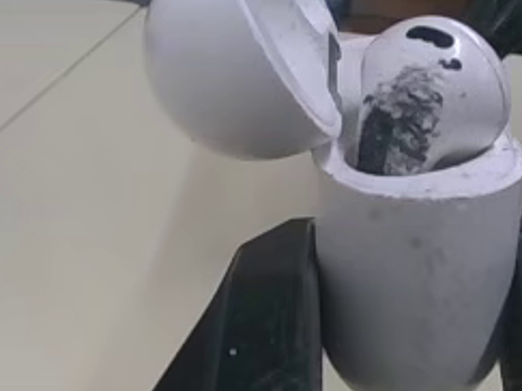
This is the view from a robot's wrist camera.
1. Assuming the camera doesn't move, which way should the earbud be pushed sideways so it sits in the horizontal centre of the image?
left
2. Given a maximum jaw aperture of 3cm, is the earbud too wide to be grasped between the jaws? (yes/no)
No
